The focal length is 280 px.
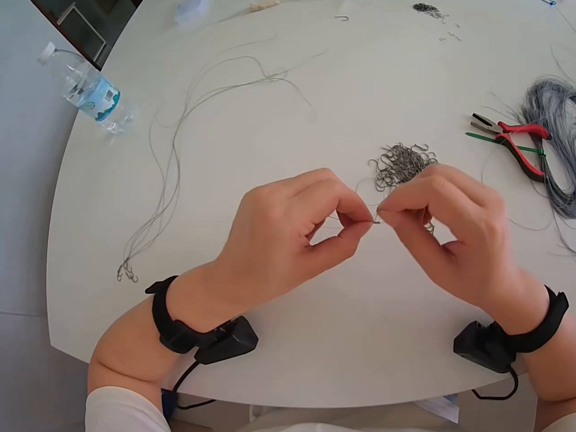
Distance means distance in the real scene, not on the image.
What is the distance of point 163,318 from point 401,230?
0.20 meters

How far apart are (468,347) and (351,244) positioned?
0.15m

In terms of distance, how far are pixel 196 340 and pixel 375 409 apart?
0.23 meters

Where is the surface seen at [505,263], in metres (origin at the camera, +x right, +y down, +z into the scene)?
(0.133, 0.030, 0.131)

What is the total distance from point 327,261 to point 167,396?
3.737ft

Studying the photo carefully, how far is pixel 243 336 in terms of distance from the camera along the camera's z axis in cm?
23.7

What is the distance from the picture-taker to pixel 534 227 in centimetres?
22.2

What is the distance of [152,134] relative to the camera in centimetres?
36.9

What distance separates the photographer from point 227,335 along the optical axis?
9.34 inches

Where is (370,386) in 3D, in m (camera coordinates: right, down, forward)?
(0.087, 0.191, 0.258)

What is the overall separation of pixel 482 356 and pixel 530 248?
0.455 ft

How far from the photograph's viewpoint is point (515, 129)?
0.24 m

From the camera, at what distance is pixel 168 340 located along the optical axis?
204 mm

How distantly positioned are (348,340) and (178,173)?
0.29 metres

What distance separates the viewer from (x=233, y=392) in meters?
0.27

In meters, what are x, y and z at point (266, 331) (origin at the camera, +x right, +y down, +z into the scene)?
(-0.023, 0.115, 0.261)

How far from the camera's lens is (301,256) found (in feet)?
0.61

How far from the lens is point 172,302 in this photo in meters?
0.21
